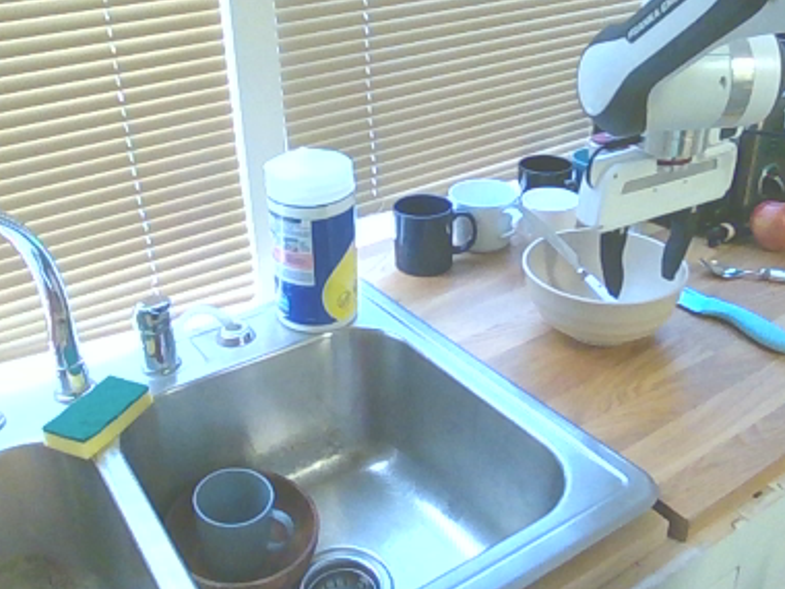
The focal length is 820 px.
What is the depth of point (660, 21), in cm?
62.8
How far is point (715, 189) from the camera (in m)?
0.90
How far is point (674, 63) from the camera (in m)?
0.63
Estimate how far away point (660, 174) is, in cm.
85.7
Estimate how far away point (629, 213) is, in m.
0.85
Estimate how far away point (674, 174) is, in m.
0.87
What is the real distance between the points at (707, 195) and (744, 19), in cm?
38.0
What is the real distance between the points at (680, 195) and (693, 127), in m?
0.17
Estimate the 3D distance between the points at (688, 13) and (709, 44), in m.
0.03
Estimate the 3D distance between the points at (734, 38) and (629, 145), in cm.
25.7
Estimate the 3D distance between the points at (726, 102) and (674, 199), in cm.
19.5
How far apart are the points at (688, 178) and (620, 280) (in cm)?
13.1
